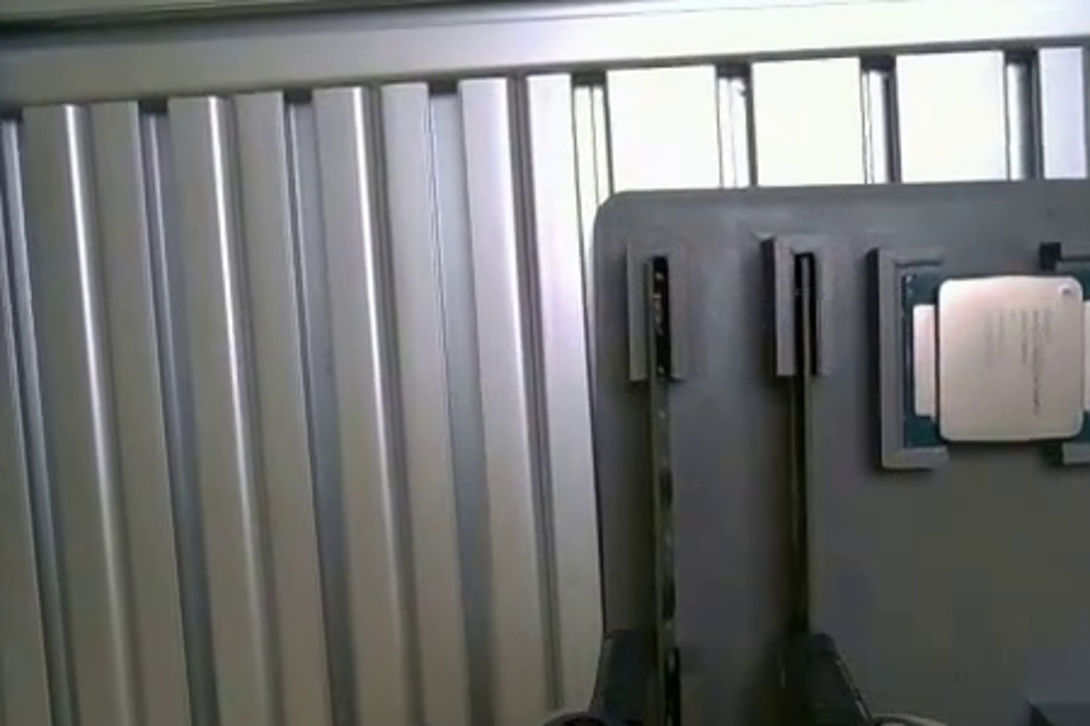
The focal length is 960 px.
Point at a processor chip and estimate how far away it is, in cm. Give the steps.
Pixel: (1016, 376)
Edges: (1014, 277), (1014, 441)
Apparent span = 441 - 277 = 164 px
Physical span ≈ 4.2 cm
Depth = focal length * physical span / apparent span = 960 * 4.2 / 164 = 24.6 cm
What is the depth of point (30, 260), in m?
0.267
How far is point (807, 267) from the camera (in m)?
0.230
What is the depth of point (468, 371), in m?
0.271
